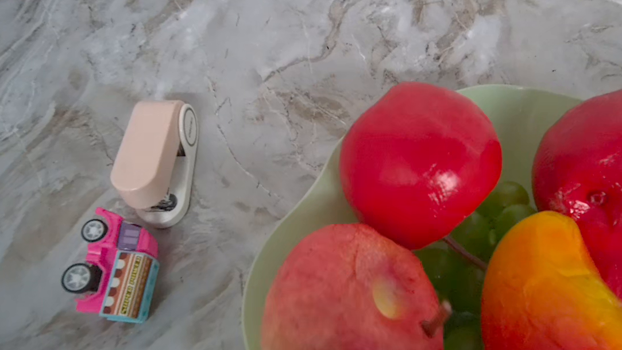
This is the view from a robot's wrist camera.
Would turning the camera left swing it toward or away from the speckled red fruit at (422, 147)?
away from
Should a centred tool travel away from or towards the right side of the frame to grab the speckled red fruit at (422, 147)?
towards
